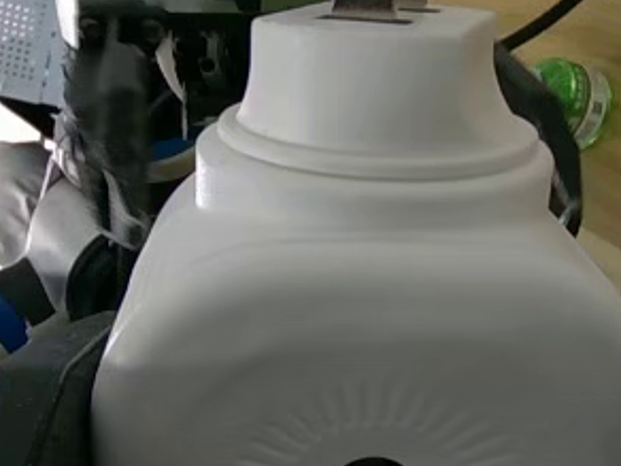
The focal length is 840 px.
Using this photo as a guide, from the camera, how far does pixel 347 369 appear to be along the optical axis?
0.075m

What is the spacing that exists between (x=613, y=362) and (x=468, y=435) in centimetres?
1.5

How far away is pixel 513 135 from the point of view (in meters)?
0.084

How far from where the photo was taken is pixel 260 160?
0.080m

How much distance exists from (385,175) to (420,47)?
1.2cm

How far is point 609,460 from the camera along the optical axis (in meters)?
0.079

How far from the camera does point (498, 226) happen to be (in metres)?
0.079

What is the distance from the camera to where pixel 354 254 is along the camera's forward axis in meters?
0.074

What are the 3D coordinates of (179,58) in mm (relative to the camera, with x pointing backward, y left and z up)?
(-198, 31, 41)

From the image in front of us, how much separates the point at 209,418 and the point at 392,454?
18 mm

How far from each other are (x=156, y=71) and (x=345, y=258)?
0.447 feet

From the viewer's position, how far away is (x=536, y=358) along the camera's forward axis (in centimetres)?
7.4

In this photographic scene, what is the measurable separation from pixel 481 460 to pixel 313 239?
27 millimetres

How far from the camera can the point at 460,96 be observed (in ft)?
0.256

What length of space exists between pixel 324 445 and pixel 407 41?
0.038m

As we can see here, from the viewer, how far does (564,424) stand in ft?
0.253

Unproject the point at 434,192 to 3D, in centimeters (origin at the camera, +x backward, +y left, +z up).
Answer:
(-7.7, -1.1, 0.4)

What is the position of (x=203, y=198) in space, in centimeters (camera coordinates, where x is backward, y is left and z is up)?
(-8.7, 1.1, 0.3)
